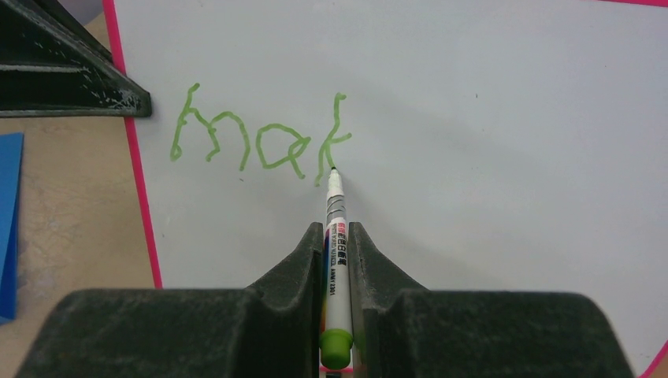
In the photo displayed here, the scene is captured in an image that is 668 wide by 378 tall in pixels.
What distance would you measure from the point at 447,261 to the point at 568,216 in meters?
0.087

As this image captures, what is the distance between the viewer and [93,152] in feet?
1.320

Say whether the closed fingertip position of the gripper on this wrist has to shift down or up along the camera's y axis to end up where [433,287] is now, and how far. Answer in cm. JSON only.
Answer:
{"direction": "down", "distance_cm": 5.6}

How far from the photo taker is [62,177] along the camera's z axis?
15.15 inches

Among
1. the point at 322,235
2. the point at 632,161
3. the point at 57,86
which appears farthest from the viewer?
the point at 632,161

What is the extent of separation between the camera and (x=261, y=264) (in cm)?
25.0

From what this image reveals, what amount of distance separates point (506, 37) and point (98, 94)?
0.226 metres

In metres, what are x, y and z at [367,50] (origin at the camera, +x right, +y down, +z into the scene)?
(0.015, -0.080, 0.189)

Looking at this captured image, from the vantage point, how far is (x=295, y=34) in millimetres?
185

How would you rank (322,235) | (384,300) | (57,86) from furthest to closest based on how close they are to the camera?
(57,86)
(322,235)
(384,300)

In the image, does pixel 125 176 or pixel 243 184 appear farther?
pixel 125 176

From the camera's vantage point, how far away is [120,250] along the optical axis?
1.160 feet

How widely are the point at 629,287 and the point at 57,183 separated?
56.2 centimetres

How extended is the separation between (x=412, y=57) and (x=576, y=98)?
10.1 centimetres

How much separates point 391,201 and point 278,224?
7.8 cm

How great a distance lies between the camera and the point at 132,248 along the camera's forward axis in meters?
0.356

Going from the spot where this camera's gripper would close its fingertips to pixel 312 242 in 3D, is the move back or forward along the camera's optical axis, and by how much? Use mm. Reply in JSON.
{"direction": "back", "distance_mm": 34}

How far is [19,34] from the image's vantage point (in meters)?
0.167

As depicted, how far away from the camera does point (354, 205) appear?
23.0 cm

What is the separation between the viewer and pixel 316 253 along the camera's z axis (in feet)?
0.348

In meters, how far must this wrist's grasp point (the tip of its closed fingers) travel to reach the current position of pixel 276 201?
0.090

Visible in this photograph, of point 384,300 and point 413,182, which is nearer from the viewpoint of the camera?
point 384,300

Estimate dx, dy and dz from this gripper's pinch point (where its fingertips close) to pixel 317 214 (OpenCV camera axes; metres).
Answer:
(-0.014, -0.002, 0.083)

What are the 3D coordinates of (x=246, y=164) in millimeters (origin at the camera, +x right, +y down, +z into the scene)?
(-60, -20, 217)

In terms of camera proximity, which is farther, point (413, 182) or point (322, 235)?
point (413, 182)

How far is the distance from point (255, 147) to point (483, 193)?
0.493 ft

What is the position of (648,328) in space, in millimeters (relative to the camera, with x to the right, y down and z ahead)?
(256, 111, 281)
